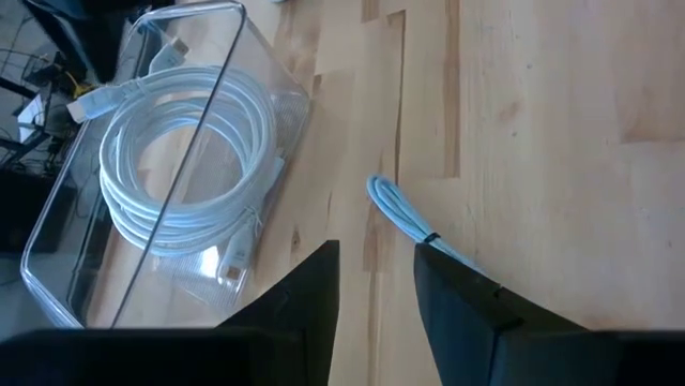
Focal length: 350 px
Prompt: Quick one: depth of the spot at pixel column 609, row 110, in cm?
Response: around 19.8 centimeters

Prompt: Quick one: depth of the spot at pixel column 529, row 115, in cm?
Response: around 21.9 centimeters

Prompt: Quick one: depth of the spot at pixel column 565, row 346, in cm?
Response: around 4.3 centimeters

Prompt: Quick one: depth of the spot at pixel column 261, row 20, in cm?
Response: around 38.5 centimeters

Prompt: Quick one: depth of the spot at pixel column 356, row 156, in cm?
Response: around 27.3 centimeters

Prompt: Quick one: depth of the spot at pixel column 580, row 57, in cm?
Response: around 21.3 centimeters

